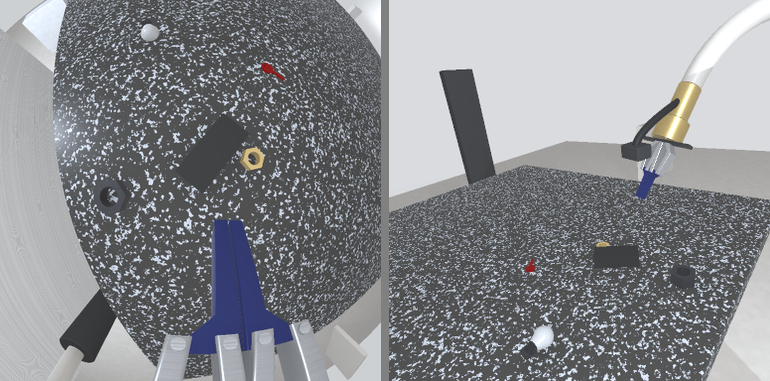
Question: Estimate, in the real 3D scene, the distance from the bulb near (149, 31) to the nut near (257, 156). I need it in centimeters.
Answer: 24.5

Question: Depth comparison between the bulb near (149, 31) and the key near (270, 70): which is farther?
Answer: key

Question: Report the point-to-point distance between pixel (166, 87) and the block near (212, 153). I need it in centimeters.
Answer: 11.6

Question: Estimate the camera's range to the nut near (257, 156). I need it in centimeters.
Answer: 20.4

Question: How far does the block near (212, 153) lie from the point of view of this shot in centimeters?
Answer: 18.5

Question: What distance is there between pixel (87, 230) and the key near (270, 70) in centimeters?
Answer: 36.3

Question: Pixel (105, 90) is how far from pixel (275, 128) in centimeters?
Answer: 25.2

